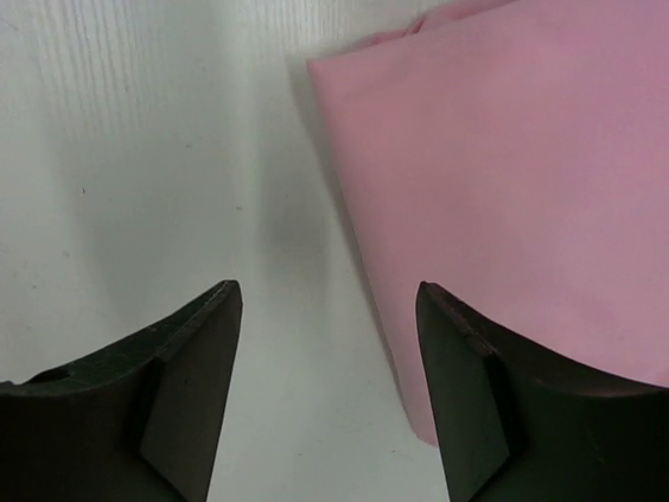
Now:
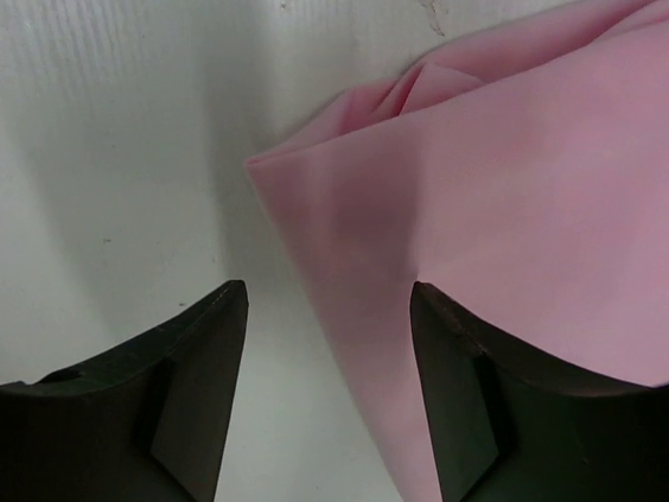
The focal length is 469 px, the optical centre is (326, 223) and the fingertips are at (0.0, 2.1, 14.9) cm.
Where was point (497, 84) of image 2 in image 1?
[488, 12]
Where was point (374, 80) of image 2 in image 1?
[391, 28]
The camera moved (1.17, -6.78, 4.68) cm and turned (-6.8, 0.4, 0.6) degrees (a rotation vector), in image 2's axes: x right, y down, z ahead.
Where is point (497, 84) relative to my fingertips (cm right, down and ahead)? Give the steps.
Same point in image 1: (488, 12)
Lens distortion: small
Without the rotation = (488, 12) rotated by (6.8, -0.4, -0.6) degrees = (492, -60)
Disparity in y = -60 - 84 = -144 px
Pixels from centre = -60 - 223 = -283 px
Depth = (focal length × move down - pixels from centre × move ahead) / disparity = (469 × (-6.78) - (-283) × 4.68) / (-144) = (-3179.82 - (-1324.44)) / (-144) = -1855.38 / (-144) = 12.9 cm
Right of the camera = (x - centre x) × depth / focal length = (497 - 326) × 12.9 / 469 = 4.7 cm
Down from the camera = (y - centre y) × depth / focal length = (84 - 223) × 12.9 / 469 = -3.8 cm
Offset = (right, down, depth) - fingertips = (4.7, -3.8, 12.9) - (0.0, 2.1, 14.9) = (4.7, -5.9, -2.0) cm
If I closed now, would that point be between the fingertips? no
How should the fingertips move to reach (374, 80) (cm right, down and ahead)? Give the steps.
Same point in image 1: (391, 28)
Lens distortion: small
Without the rotation = (391, 28) rotated by (6.8, -0.4, -0.6) degrees = (389, -41)
Disparity in y = -41 - 80 = -121 px
Pixels from centre = -41 - 223 = -264 px
Depth = (focal length × move down - pixels from centre × move ahead) / disparity = (469 × (-6.78) - (-264) × 4.68) / (-121) = (-3179.82 - (-1235.52)) / (-121) = -1944.3 / (-121) = 16.1 cm
Right of the camera = (x - centre x) × depth / focal length = (374 - 326) × 16.1 / 469 = 1.6 cm
Down from the camera = (y - centre y) × depth / focal length = (80 - 223) × 16.1 / 469 = -4.9 cm
Offset = (right, down, depth) - fingertips = (1.6, -4.9, 16.1) - (0.0, 2.1, 14.9) = (1.6, -7.0, 1.2) cm
If I closed now, would that point be between the fingertips? no
